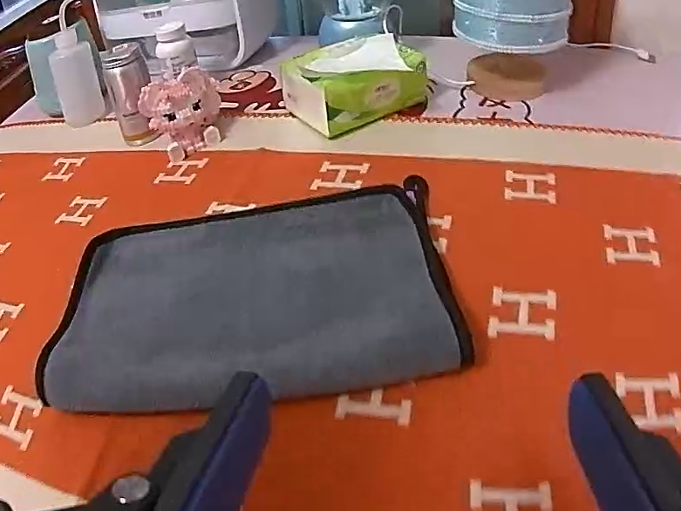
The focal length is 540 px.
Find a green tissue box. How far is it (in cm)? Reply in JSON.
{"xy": [337, 102], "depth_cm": 51.2}
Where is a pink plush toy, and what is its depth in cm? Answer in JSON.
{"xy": [181, 105], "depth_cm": 49.9}
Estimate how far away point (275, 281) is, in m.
0.378
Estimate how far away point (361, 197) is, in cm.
44.3
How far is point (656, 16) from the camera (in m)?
0.682
